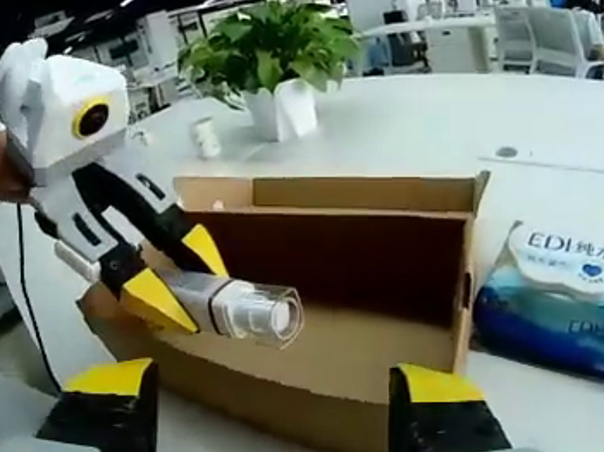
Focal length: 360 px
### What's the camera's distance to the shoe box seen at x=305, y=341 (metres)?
0.297 m

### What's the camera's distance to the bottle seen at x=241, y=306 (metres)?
0.181 m

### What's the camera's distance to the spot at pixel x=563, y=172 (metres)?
0.408 m

